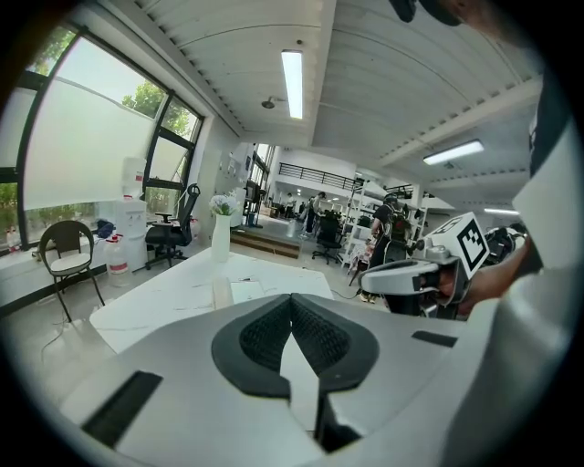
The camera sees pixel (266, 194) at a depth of 4.49 m.
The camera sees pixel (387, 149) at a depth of 2.49 m.
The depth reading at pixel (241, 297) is 0.37 m.
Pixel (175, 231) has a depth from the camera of 1.57 m.
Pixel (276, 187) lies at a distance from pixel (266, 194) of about 0.39 m.
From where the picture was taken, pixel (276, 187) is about 4.44 m away.
